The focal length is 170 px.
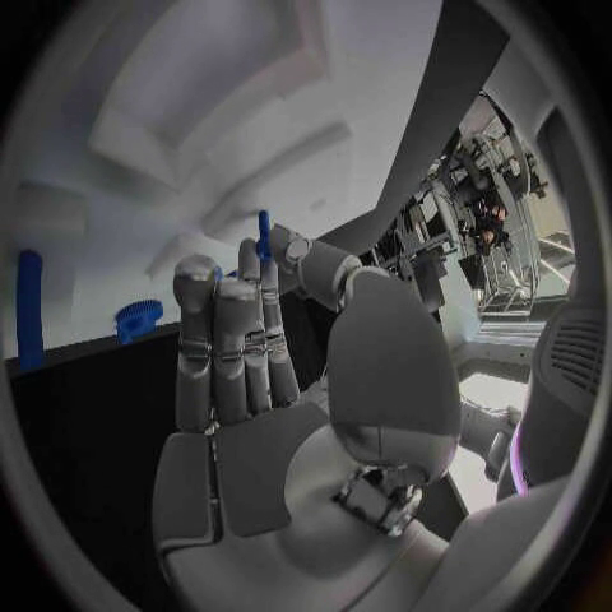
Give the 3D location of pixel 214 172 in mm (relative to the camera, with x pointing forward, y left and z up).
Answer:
(74, 46, 57)

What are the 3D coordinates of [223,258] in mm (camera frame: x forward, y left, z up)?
(165, 81, 39)

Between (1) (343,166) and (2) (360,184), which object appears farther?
(2) (360,184)

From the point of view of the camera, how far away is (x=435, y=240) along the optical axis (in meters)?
0.944

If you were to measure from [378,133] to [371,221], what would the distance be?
21.2cm

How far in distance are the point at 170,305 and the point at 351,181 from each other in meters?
0.263

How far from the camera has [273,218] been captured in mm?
140

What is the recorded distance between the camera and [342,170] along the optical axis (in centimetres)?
11.6

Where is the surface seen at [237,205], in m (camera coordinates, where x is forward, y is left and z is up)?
(0.105, 0.044, 0.055)

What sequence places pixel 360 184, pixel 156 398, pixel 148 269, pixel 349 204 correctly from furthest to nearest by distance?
1. pixel 156 398
2. pixel 349 204
3. pixel 360 184
4. pixel 148 269

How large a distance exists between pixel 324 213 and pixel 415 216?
4.174ft

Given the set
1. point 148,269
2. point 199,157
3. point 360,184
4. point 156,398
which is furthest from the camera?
point 156,398

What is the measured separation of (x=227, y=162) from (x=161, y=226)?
0.056m

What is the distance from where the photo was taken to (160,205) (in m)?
0.070

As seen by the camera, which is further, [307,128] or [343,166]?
[343,166]

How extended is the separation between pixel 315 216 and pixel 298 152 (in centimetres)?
9.0

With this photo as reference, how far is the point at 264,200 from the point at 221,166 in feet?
0.139

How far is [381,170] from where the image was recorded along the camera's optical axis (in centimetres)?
13.5

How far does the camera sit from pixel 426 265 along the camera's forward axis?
3.585 ft

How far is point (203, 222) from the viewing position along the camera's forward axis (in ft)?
0.344

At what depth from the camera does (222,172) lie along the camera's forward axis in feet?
0.252

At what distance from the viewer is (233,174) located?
0.081m

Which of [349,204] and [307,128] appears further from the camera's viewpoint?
[349,204]
